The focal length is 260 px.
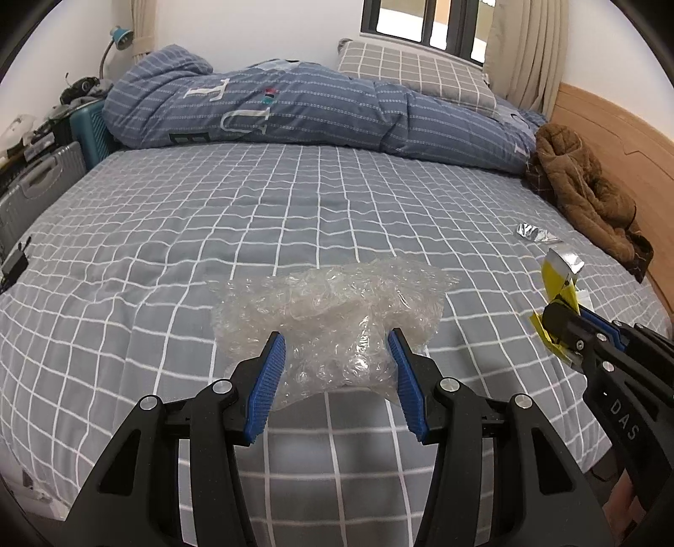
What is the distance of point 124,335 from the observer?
7.44 inches

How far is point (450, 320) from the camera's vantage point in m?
0.26

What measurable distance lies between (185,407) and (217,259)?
0.24 metres

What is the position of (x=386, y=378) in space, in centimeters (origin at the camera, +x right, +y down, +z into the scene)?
(2.0, 3.9, 9.2)

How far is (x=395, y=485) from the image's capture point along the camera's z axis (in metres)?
0.14

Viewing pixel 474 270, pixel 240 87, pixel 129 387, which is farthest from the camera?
pixel 240 87

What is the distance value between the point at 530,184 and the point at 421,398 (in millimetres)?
1061

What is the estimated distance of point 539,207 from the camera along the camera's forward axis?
61.8 cm

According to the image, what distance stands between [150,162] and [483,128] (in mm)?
1048

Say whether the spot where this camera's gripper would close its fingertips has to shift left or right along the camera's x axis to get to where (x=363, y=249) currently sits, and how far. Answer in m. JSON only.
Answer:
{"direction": "right", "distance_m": 0.037}

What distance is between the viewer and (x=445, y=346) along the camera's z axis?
0.23m

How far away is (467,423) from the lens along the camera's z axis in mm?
57

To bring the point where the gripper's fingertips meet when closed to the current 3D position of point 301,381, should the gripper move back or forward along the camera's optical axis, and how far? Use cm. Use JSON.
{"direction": "back", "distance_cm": 3.2}

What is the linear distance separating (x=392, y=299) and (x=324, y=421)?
0.12m

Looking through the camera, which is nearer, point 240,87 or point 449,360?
point 449,360

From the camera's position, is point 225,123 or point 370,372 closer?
point 370,372

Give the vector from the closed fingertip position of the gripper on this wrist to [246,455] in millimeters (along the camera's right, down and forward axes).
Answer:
(-62, 93, 14)

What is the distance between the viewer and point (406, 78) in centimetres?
68.8

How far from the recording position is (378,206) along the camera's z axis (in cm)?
43.4

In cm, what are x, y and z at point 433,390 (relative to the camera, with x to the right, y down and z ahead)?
(3.2, 3.7, 7.4)

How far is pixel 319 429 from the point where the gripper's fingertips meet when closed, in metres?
0.09

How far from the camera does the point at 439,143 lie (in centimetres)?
66.7

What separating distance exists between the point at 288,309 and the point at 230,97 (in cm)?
75.8

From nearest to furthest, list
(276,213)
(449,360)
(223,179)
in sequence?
(449,360), (276,213), (223,179)

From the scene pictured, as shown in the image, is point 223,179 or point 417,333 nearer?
point 417,333

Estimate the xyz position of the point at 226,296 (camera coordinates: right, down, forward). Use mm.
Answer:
(-60, 11, 137)

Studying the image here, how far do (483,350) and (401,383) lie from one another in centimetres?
19.7
